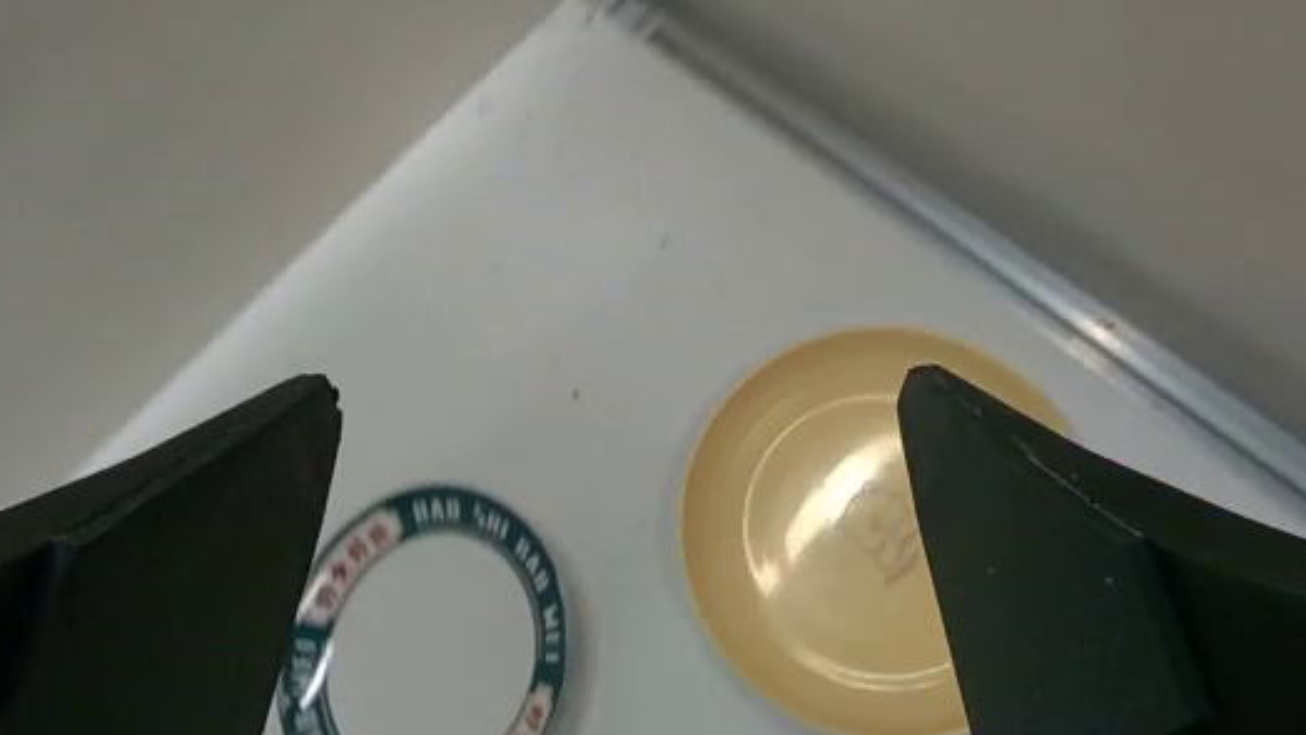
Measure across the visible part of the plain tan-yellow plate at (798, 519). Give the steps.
Physical size ≈ 20.3 cm
Edge pixels: (790, 714), (914, 330)
Size in the image = √((914 − 790)² + (714 − 330)²) = 404 px
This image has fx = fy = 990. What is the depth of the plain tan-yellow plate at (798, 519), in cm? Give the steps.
Depth = focal length × physical size ÷ size in the image = 990 × 20.3 ÷ 404 = 49.7 cm
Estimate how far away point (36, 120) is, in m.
0.543
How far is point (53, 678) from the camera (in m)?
0.079
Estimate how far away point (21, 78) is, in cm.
52.6
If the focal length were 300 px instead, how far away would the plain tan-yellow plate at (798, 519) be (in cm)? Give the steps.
Depth = focal length × physical size ÷ size in the image = 300 × 20.3 ÷ 404 = 15.1 cm
